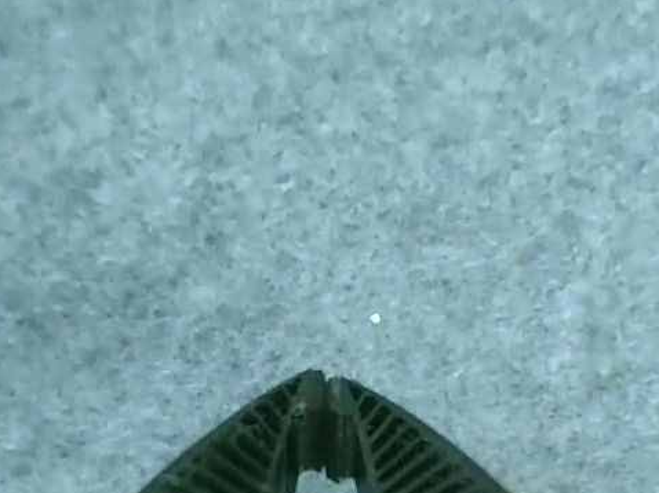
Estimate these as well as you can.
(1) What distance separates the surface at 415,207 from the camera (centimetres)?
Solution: The range from the camera to the surface at 415,207 is 13.5 cm.
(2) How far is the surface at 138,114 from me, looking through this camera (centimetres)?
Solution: The surface at 138,114 is at a depth of 13.5 cm.
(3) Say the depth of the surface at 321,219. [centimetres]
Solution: The surface at 321,219 has a depth from the camera of 13.6 cm.
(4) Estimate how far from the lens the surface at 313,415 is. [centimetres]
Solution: The depth of the surface at 313,415 is 11.3 cm.
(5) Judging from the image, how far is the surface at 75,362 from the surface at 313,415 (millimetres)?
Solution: distance from the surface at 75,362 to the surface at 313,415 is roughly 59 mm
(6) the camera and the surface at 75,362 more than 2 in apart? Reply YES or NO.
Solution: YES
